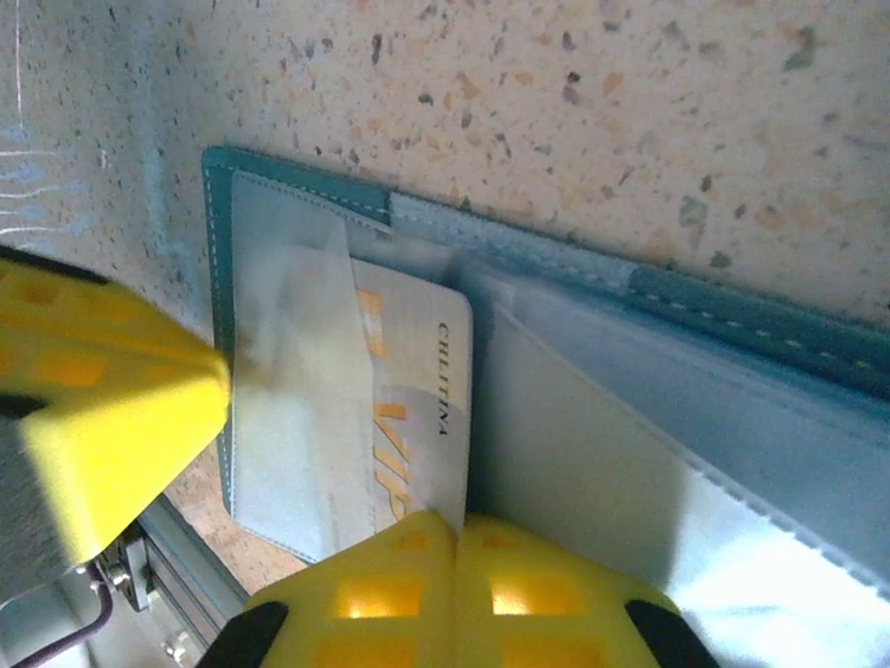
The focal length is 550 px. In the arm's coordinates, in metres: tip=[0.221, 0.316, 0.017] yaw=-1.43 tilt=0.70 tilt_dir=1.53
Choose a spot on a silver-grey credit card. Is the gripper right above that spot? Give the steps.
Silver-grey credit card: pixel (419, 376)
Spot straight below the gripper: (463, 535)
Offset right in the image ≈ -0.008 m
Offset up in the image ≈ 0.027 m
Image right, in the arm's axes = (cos(yaw), sin(yaw)) = (cos(-1.43), sin(-1.43)) = (0.140, -0.990)
Image up, in the arm's axes = (-sin(yaw), cos(yaw)) = (0.990, 0.140)
Move = offset right × image right + offset up × image up = -0.008 × (0.140, -0.990) + 0.027 × (0.990, 0.140) = (0.026, 0.012) m
Target = tip + move = (0.221, 0.316) + (0.026, 0.012) = (0.247, 0.328) m
Distance to move = √(0.026² + 0.012²) = 0.029 m
Lined up (within 0.02 m)? 0.029 ≥ 0.02, so no
